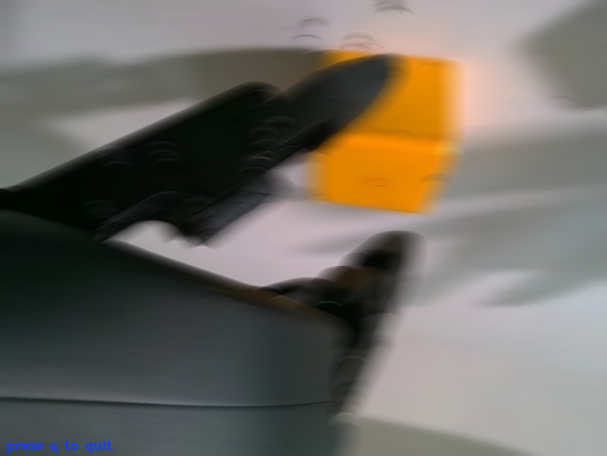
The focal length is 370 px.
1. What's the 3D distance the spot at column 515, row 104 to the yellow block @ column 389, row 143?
About 7.3 centimetres
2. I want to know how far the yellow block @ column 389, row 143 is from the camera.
About 12.9 centimetres
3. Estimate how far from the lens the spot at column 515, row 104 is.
About 16.0 centimetres
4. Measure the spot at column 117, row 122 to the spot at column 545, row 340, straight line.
About 52.1 centimetres
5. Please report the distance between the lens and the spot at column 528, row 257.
About 27.7 centimetres
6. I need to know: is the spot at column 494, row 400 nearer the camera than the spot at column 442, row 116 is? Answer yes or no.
No
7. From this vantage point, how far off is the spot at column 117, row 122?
About 21.1 centimetres
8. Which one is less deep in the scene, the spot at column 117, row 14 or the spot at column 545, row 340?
The spot at column 117, row 14
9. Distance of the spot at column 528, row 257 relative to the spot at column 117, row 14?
About 29.4 centimetres
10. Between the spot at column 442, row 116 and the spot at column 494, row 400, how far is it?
About 73.1 centimetres
